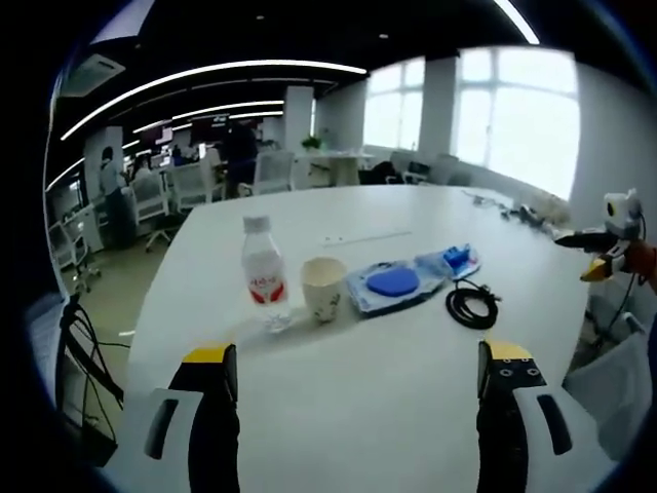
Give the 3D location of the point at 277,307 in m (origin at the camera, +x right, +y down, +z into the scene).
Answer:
(-0.097, 0.072, 0.273)

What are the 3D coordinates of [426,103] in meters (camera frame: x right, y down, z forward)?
(1.158, -2.283, 2.598)

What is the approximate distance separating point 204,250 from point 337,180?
363.1 cm

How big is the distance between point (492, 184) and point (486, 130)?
707mm

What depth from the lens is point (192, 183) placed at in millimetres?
1951

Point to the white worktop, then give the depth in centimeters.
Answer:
[411, 401], 21.3 centimeters

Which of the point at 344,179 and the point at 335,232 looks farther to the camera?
the point at 344,179

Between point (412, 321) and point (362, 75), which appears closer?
point (412, 321)

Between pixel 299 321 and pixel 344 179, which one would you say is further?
pixel 344 179

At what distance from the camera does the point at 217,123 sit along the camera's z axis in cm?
231.0

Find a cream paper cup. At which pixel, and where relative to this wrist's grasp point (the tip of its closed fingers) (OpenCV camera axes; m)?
(322,289), offset (-0.034, -0.004, 0.159)

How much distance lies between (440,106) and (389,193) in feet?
8.20

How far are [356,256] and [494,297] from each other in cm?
31.9

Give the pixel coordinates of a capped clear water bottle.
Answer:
[264,263]

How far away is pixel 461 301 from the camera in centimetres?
35.9

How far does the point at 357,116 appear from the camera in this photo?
425.9cm

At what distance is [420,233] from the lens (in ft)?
2.13

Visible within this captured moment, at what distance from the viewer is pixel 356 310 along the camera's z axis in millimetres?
354

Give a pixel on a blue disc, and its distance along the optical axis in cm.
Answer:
(392, 281), 40.5 cm

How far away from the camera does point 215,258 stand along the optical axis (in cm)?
46.2

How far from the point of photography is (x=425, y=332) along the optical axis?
1.029 feet
